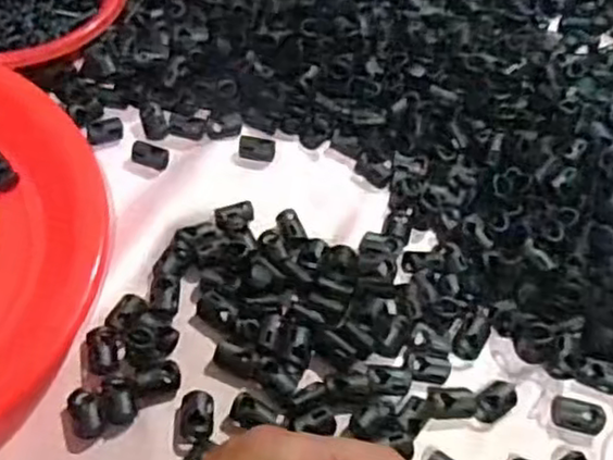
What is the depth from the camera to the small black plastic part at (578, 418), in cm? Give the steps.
Edges: (549, 409), (606, 423)
Actual span across the view ~ 2.6 cm
Span in the image = sqrt((606 - 549)**2 + (423 - 409)**2) = 59 px
Focal length ~ 740 px
Distance from the camera = focal length * actual span / span in the image = 740 * 2.6 / 59 = 32.6 cm
